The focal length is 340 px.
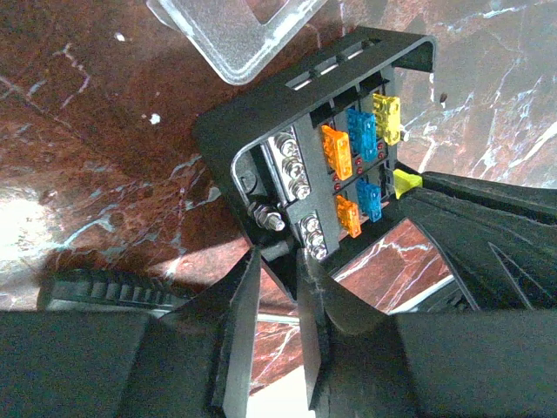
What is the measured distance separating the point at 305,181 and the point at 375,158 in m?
0.04

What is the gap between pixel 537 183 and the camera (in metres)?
0.36

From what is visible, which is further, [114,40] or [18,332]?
[114,40]

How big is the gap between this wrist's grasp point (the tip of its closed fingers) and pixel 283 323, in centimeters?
8.4

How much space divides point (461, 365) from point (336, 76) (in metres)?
0.10

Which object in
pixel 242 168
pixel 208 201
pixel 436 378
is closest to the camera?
pixel 436 378

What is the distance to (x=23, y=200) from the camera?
0.10 m

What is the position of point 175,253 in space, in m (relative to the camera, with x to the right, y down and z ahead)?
(-0.043, 0.018, 0.141)

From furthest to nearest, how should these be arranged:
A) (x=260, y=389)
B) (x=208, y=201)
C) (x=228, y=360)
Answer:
1. (x=260, y=389)
2. (x=208, y=201)
3. (x=228, y=360)

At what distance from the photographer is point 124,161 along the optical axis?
111 millimetres

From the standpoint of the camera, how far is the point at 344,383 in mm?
61

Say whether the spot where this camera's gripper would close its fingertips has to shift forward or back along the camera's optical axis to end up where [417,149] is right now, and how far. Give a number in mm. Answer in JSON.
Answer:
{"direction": "forward", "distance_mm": 53}

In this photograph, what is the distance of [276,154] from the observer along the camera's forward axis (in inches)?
4.33

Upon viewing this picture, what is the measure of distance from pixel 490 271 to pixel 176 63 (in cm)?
13.9

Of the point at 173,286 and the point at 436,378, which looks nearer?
the point at 436,378

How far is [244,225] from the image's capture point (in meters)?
0.13

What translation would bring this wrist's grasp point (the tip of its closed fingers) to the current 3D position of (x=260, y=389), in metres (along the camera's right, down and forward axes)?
(-0.007, 0.110, 0.091)

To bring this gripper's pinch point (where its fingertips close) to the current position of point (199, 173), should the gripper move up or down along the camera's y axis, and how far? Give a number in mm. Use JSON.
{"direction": "up", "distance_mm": 32}

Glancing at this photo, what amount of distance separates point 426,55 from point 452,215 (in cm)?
5.9

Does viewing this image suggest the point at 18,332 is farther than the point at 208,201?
No

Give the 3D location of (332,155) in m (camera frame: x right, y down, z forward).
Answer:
(0.019, -0.020, 0.123)

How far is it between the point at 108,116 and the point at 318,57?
74mm

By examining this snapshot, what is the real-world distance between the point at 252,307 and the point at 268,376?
13.7 cm

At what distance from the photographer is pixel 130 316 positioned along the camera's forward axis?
0.113ft

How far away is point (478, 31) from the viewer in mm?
180

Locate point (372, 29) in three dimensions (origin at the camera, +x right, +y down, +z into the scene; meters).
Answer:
(0.036, -0.070, 0.131)

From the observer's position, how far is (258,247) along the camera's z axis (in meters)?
0.14
